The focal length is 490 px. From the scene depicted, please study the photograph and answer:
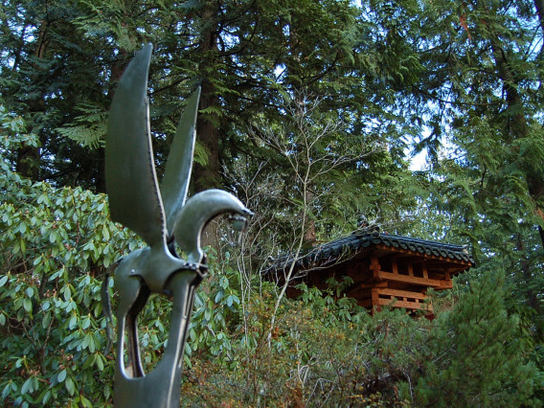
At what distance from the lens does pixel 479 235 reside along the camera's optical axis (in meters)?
9.71

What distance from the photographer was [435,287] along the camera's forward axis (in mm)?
9549

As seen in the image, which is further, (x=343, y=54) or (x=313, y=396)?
(x=343, y=54)

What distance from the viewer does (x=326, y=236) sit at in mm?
11537

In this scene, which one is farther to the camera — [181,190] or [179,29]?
[179,29]

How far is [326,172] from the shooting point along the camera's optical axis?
8.48 m

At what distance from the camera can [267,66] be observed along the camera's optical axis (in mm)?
8609

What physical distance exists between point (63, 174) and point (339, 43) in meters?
5.88

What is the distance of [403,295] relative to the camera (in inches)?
360

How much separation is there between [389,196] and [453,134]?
5.97 feet

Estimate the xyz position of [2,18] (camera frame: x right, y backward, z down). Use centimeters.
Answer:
(-487, -892, -335)

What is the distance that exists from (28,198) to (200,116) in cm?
281

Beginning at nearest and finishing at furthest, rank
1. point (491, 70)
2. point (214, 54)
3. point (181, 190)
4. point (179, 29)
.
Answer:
point (181, 190), point (214, 54), point (179, 29), point (491, 70)

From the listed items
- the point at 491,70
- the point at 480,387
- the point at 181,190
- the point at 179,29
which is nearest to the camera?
the point at 181,190

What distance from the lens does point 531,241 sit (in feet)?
63.2

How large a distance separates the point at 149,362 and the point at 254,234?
139 inches

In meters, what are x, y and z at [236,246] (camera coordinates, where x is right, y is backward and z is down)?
(-0.52, -7.12, 0.62)

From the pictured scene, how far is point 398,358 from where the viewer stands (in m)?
5.15

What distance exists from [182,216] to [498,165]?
8433 mm

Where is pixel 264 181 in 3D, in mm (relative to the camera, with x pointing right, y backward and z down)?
(-119, -8211, -375)

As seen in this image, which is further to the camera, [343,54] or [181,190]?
[343,54]

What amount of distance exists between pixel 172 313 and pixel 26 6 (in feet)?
29.9

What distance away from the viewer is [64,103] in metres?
8.94
